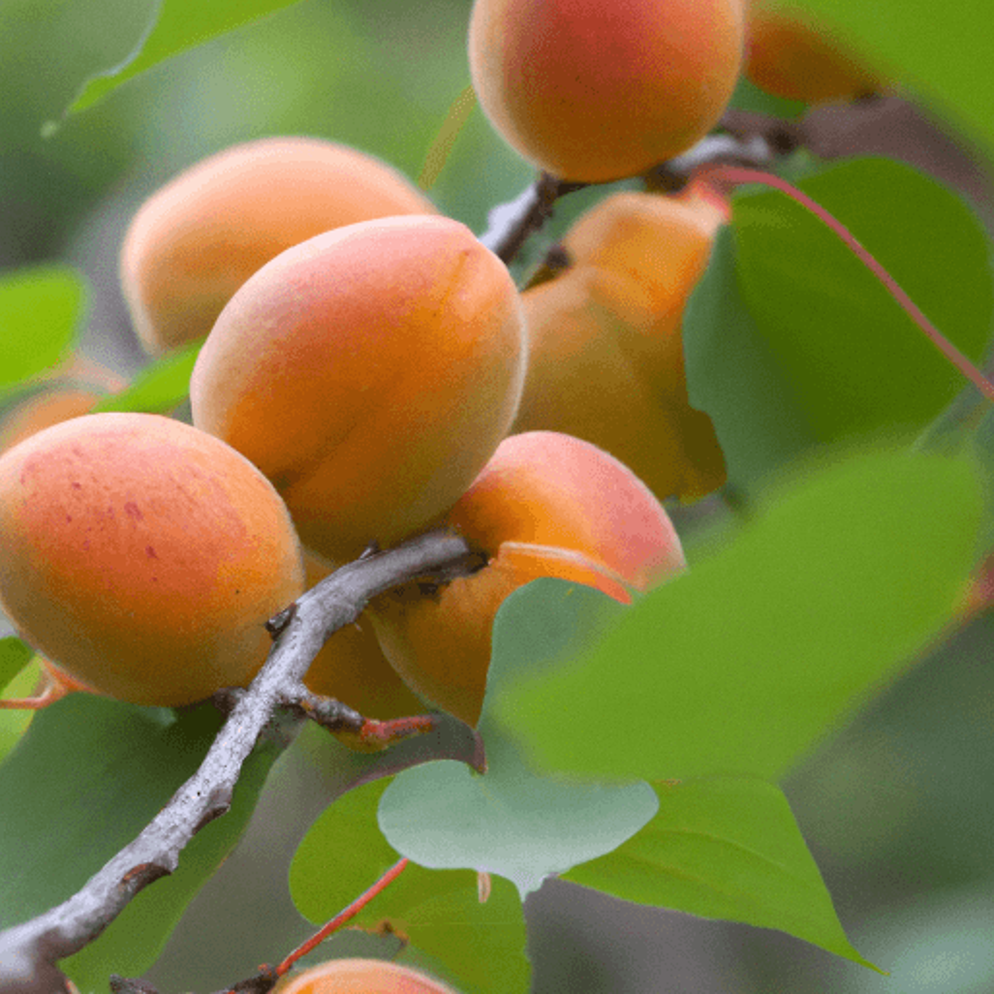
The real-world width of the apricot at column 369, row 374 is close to 0.05 m.
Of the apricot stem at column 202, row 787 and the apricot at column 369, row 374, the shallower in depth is the apricot stem.
